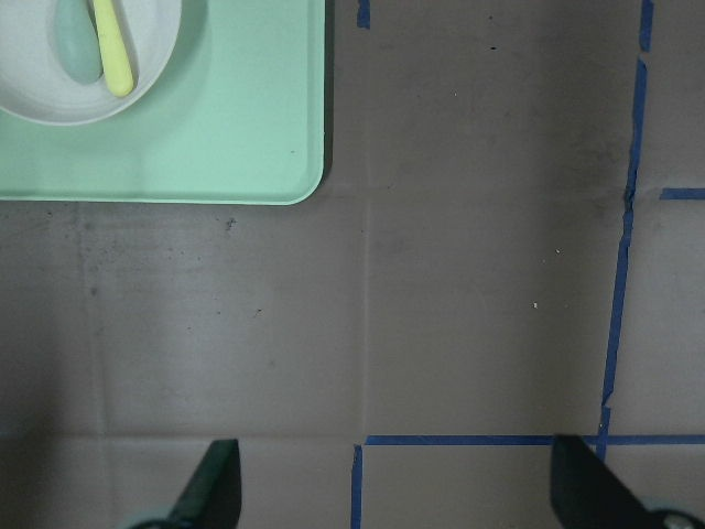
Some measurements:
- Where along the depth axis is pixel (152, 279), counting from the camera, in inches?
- Roughly 18.1 inches from the viewpoint.
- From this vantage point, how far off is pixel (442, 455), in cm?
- 50.0 centimetres.
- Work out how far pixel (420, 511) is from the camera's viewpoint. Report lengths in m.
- I'd estimate 0.511 metres.
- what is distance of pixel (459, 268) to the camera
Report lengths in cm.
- It's about 46.4 centimetres away.
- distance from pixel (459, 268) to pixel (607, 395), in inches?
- About 7.7 inches, straight-line.
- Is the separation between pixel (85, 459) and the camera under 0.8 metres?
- yes
